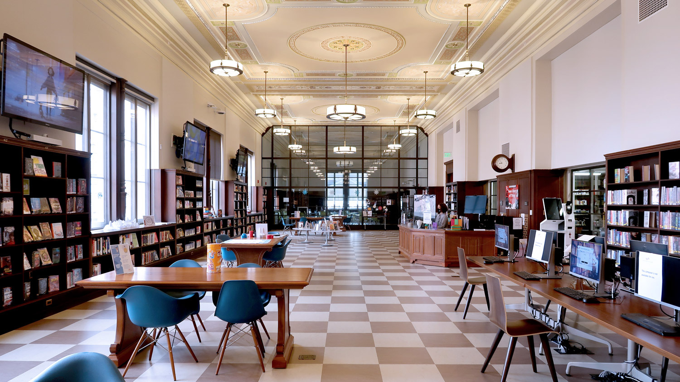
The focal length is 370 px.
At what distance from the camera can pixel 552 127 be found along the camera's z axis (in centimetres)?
813

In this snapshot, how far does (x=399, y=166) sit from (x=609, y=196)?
529 inches

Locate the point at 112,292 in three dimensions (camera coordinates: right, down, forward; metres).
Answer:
(-2.22, 0.99, 3.56)

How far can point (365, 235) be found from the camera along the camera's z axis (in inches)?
660

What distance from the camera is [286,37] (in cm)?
887

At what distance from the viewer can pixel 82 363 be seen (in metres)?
1.62

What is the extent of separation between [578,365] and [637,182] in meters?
3.27

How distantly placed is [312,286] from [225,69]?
460 centimetres

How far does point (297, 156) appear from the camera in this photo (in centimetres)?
1878

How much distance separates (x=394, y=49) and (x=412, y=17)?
5.76 feet

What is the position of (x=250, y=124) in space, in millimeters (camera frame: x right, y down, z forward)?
(-3984, -2955, 16250)

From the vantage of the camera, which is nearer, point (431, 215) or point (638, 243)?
point (638, 243)

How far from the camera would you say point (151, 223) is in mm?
7422

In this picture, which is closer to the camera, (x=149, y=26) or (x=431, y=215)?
(x=149, y=26)

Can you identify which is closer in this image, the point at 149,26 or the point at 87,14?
the point at 87,14

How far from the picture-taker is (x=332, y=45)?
929cm

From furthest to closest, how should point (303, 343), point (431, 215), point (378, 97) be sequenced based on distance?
1. point (378, 97)
2. point (431, 215)
3. point (303, 343)

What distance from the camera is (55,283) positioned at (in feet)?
16.3

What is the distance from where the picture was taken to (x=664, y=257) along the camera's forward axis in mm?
2596

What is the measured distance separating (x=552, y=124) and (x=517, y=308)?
4794mm

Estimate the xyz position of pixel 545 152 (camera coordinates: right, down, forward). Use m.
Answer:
(4.59, -0.86, 8.16)

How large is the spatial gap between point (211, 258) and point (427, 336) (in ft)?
8.52

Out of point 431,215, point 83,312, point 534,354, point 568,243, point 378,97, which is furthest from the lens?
point 378,97
